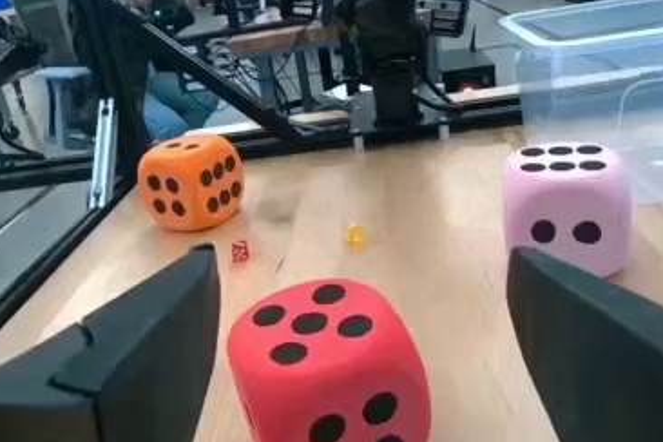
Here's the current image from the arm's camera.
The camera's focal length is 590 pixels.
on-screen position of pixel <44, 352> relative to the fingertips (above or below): below
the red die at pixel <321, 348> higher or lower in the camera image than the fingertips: lower
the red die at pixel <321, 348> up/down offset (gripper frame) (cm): down by 11
